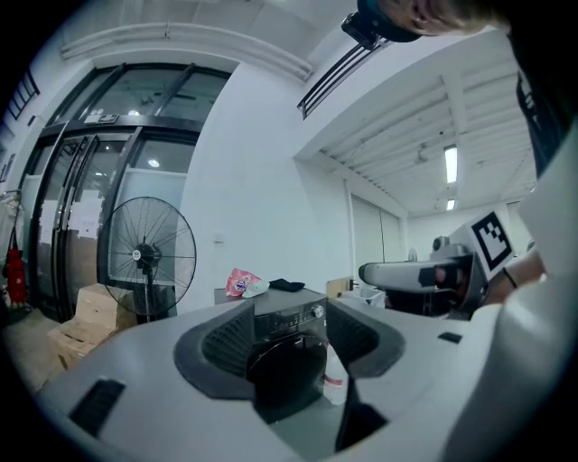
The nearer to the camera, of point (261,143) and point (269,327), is point (269,327).
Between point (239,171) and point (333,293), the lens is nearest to point (239,171).
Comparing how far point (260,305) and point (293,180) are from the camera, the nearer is point (260,305).
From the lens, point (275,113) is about 1.72m away.
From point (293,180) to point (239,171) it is 0.70m.
